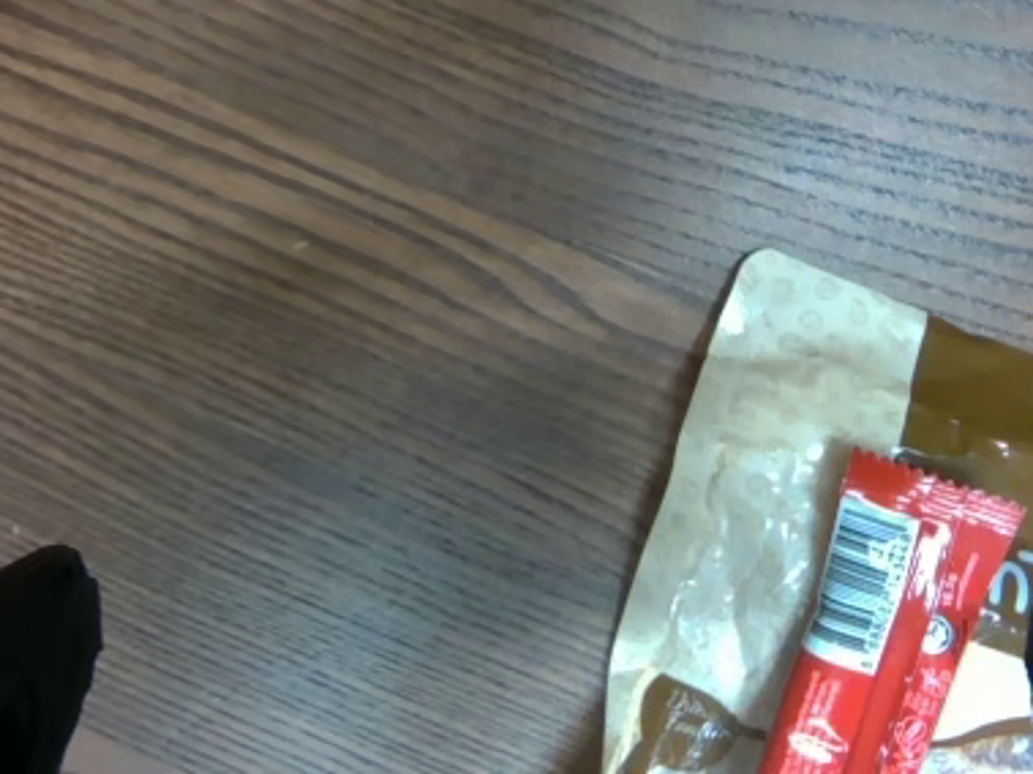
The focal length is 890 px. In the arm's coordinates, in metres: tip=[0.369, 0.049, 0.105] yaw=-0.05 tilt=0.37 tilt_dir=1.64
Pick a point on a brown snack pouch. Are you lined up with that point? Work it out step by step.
Brown snack pouch: at (835, 377)
Going straight down, the gripper lands at: (570, 386)
Error right in the picture ≈ 0.059 m
Error up in the picture ≈ 0.005 m
Picture right, in the arm's axes = (cos(yaw), sin(yaw)) = (cos(-0.05), sin(-0.05)) = (0.999, -0.050)
Picture up, in the arm's axes = (-sin(yaw), cos(yaw)) = (0.050, 0.999)
Move = error right × picture right + error up × picture up = 0.059 × (0.999, -0.050) + 0.005 × (0.050, 0.999) = (0.059, 0.002) m
New position = tip + move = (0.369, 0.049) + (0.059, 0.002) = (0.428, 0.051) m
Length of the move = √(0.059² + 0.002²) = 0.059 m
Lined up (within 0.02 m)? 0.059 ≥ 0.02, so no
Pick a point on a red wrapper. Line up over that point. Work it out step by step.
Red wrapper: at (919, 530)
Going straight down, the gripper lands at: (570, 386)
Error right in the picture ≈ 0.070 m
Error up in the picture ≈ -0.021 m
Picture right, in the arm's axes = (cos(yaw), sin(yaw)) = (cos(-0.05), sin(-0.05)) = (0.999, -0.050)
Picture up, in the arm's axes = (-sin(yaw), cos(yaw)) = (0.050, 0.999)
Move = error right × picture right + error up × picture up = 0.070 × (0.999, -0.050) + (-0.021) × (0.050, 0.999) = (0.069, -0.024) m
New position = tip + move = (0.369, 0.049) + (0.069, -0.024) = (0.438, 0.025) m
Length of the move = √(0.069² + (-0.024)²) = 0.073 m
Lined up before the move (within 0.02 m)? 0.073 ≥ 0.02, so no
